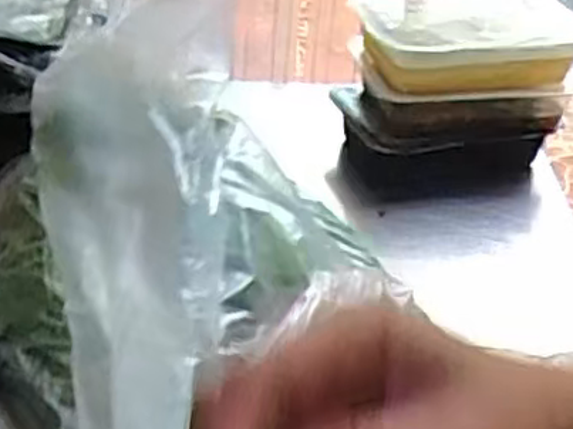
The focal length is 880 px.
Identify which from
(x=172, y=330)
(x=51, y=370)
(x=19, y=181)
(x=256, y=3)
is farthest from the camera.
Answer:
(x=256, y=3)

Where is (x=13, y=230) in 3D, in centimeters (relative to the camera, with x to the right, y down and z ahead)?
(-18.8, 1.2, 59.9)

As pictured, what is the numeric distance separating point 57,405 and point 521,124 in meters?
0.495

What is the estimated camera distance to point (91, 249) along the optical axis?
20.57 inches

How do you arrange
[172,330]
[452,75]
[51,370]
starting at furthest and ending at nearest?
1. [452,75]
2. [51,370]
3. [172,330]

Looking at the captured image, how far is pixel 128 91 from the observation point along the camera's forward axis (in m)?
0.536

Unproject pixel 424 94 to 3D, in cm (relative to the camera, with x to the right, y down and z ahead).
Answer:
(11.8, -10.4, 76.3)

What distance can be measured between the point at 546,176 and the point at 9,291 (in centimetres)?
51.3

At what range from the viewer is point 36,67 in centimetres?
66.1

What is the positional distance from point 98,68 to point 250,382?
1.170ft

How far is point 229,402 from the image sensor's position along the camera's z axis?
0.240 m

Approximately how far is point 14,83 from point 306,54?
0.387m

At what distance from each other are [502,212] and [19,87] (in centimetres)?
42.7

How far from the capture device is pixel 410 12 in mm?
783

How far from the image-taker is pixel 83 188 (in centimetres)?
57.7

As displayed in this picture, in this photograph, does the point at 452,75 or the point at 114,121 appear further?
the point at 452,75

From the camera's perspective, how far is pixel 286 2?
92.0cm

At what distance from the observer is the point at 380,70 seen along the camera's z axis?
2.468 feet

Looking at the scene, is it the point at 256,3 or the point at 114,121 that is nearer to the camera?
the point at 114,121

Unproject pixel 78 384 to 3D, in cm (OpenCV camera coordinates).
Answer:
(-10.6, 8.6, 45.0)

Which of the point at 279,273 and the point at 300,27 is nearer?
the point at 279,273

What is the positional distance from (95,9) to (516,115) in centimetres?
40.6

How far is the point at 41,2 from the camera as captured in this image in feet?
2.314
